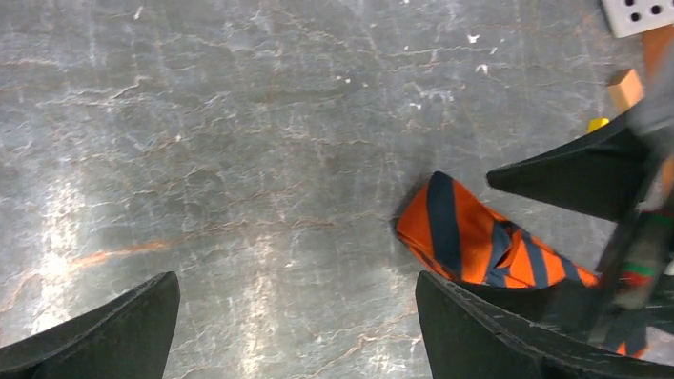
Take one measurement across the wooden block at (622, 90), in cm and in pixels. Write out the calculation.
Real size: about 2.9 cm
Opposite edges: (611, 97), (640, 82)
Size in pixels = sqrt((640 - 611)^2 + (97 - 82)^2) = 33 px
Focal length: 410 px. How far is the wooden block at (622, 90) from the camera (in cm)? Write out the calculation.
Distance from the camera = focal length * real size / size in pixels = 410 * 2.9 / 33 = 36.0 cm
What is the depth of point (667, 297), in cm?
15.7
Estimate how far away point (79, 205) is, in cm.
22.8
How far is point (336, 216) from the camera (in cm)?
28.6
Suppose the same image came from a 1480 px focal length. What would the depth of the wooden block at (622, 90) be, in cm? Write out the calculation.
Distance from the camera = focal length * real size / size in pixels = 1480 * 2.9 / 33 = 130.1 cm
